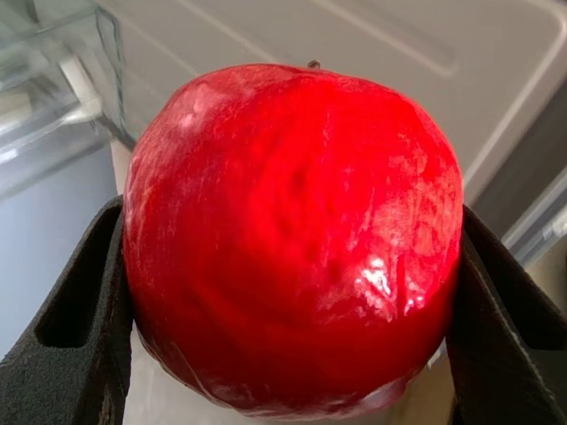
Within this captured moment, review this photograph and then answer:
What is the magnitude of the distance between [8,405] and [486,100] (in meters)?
0.245

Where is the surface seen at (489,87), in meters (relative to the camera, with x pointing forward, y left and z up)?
(0.242, -0.101, 0.062)

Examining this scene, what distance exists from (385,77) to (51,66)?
1.033 ft

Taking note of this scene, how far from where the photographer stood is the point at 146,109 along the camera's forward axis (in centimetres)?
46.8

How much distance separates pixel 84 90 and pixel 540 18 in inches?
16.00

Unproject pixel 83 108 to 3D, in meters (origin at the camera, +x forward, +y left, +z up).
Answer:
(0.483, 0.212, 0.110)

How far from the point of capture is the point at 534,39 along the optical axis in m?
0.219

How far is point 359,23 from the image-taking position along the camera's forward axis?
0.267 metres

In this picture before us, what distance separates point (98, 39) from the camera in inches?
17.19

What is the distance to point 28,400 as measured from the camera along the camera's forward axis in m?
0.065

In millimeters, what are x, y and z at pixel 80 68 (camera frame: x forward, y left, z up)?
(446, 199, 141)

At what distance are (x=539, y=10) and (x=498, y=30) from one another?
0.018 m

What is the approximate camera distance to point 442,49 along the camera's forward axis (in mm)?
246

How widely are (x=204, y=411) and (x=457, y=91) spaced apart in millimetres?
1078

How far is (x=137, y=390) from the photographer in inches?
44.36

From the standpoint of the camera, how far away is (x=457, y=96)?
0.255 meters

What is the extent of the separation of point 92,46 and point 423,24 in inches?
12.77

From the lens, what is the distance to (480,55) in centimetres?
23.6
